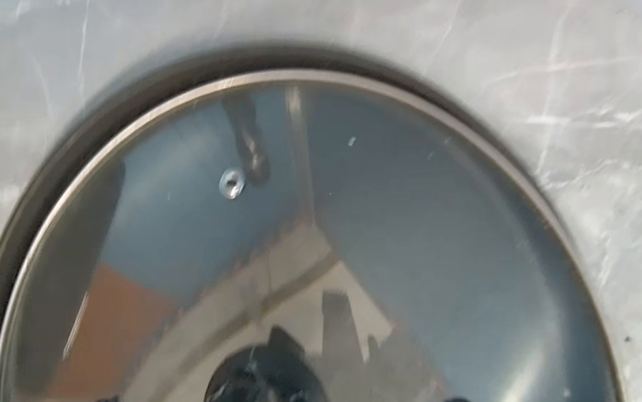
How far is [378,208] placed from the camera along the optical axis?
0.21m

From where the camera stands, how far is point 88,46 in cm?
22.2

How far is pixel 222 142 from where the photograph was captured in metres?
0.21

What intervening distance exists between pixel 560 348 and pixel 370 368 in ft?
0.24

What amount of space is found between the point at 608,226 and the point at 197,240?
6.76 inches

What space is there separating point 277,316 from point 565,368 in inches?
4.54

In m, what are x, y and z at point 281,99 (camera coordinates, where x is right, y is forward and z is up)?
(-0.018, 0.209, 0.043)

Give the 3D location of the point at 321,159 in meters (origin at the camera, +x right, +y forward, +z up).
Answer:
(-0.001, 0.210, 0.018)

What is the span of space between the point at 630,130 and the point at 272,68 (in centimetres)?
15.2

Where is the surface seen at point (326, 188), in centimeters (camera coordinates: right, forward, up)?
(0.1, 21.0, 0.6)

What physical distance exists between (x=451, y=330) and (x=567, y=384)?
4.6 cm

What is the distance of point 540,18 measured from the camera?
21.3 centimetres

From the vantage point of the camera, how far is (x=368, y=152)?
0.685ft

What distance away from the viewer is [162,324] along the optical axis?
210 millimetres

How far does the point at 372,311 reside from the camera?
0.683 ft

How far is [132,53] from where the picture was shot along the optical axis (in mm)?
221

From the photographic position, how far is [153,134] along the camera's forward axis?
8.25 inches

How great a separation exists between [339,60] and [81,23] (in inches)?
5.08
